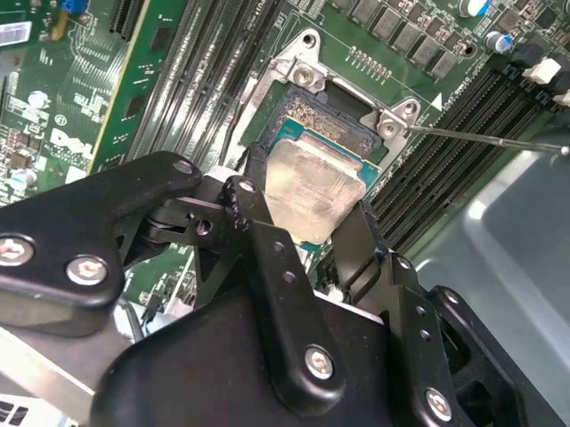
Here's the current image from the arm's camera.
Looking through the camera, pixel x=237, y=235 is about 0.095m away.
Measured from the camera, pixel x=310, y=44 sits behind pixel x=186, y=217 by 0.046m.
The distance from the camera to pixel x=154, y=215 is 0.097m.
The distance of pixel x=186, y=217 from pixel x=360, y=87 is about 0.101m.
